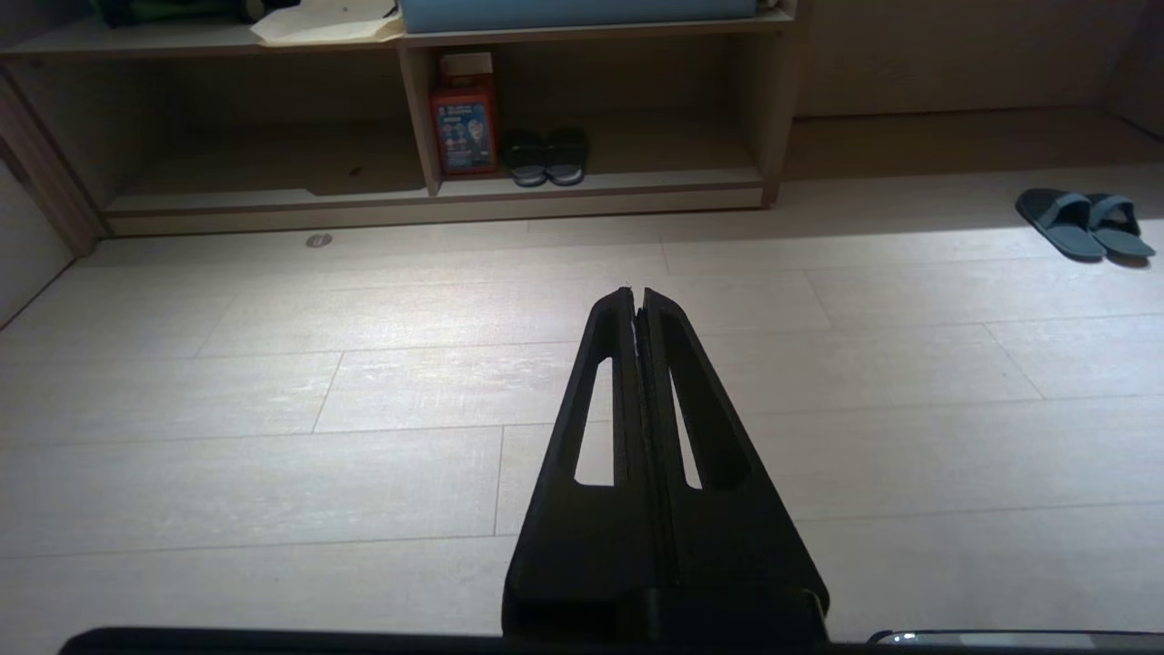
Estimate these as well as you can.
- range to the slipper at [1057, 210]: 132 cm
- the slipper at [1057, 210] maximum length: 23 cm
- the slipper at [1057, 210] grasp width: 12 cm
